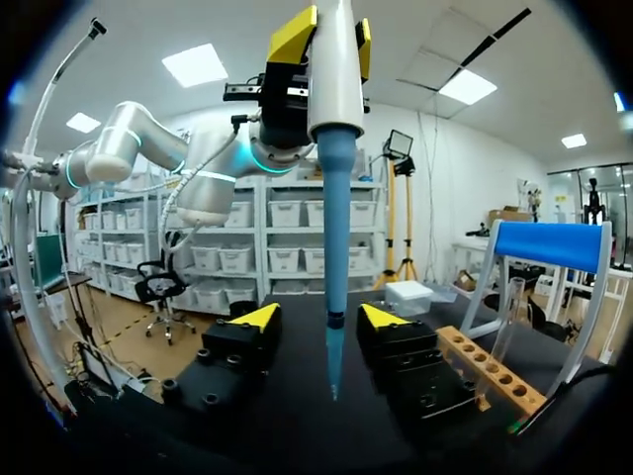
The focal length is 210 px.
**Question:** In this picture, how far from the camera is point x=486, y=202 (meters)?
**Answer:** 2.54 metres

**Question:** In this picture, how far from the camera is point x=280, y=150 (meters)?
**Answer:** 0.25 metres

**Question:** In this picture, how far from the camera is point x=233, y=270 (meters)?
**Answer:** 1.79 metres

